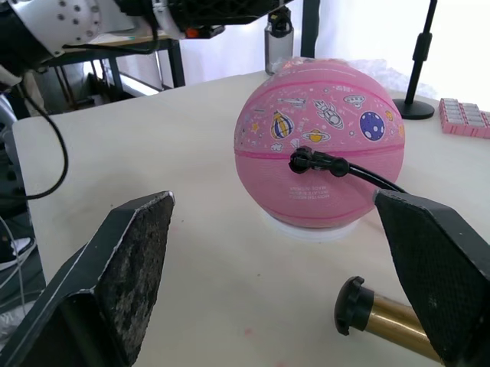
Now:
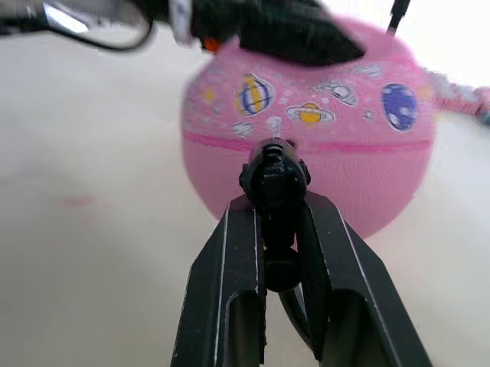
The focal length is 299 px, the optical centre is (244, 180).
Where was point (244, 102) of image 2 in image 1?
[276, 131]
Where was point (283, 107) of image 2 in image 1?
[300, 133]
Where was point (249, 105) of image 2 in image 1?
[280, 132]
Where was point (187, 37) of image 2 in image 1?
moved
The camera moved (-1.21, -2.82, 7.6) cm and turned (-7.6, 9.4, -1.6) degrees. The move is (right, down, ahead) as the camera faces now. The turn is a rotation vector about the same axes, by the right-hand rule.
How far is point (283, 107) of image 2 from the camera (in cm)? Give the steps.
In image 1: (300, 133)
Lens distortion: small
Corrected for the turn = (300, 133) rotated by (7.6, -9.4, 1.6) degrees = (253, 93)
Parallax in x = 253 - 283 = -30 px
Pixels from centre = 253 - 244 = 9 px
Depth = (focal length * move right - pixels from centre * move ahead) / parallax = (299 * (-1.21) - 9 * 7.6) / (-30) = (-361.79 - 68.4) / (-30) = -430.19 / (-30) = 14.3 cm
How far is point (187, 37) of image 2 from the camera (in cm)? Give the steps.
In image 1: it moved, so can't triangulate
Estimated depth ≈ 19.6 cm
